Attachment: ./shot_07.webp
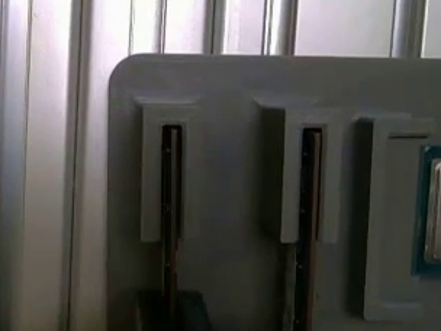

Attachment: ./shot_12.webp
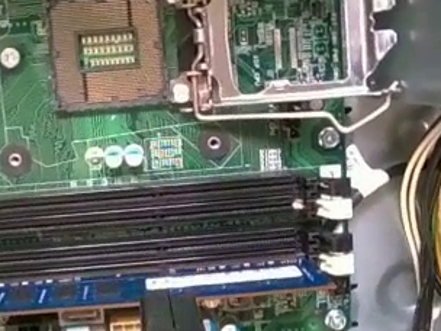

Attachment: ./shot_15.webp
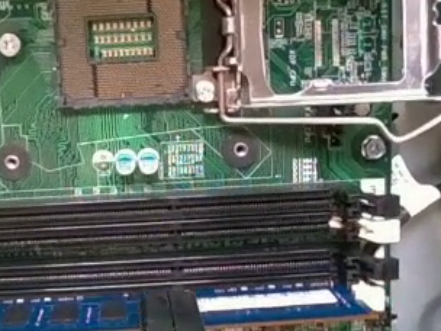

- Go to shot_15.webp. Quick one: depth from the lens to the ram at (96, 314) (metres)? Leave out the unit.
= 0.172
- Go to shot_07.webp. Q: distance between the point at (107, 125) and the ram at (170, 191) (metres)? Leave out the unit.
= 0.026
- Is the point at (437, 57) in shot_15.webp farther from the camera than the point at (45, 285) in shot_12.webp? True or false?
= False.
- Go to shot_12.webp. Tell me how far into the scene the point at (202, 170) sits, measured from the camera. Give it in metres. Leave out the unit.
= 0.218
